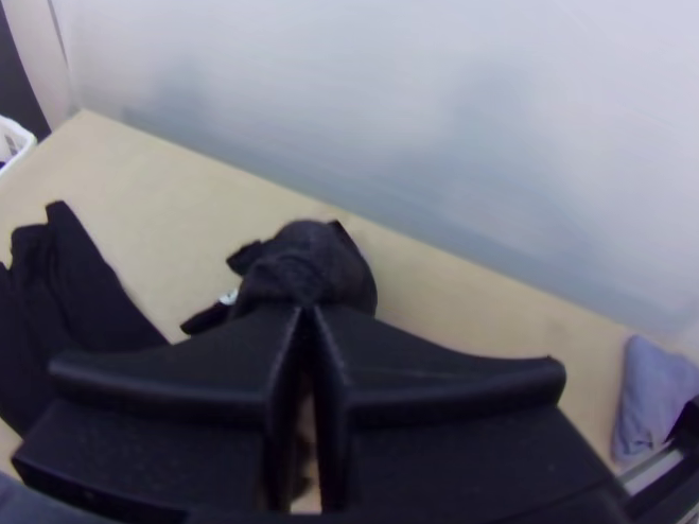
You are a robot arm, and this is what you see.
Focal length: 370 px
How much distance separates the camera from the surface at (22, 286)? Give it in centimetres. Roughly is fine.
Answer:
around 30 cm
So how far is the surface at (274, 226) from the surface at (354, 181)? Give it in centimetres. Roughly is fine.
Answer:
around 19 cm
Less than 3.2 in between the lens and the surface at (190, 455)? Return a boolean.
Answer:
true
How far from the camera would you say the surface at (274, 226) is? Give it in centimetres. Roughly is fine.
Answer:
around 43 cm
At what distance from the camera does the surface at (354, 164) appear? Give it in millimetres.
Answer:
around 545 mm
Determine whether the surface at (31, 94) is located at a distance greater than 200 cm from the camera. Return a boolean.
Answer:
false
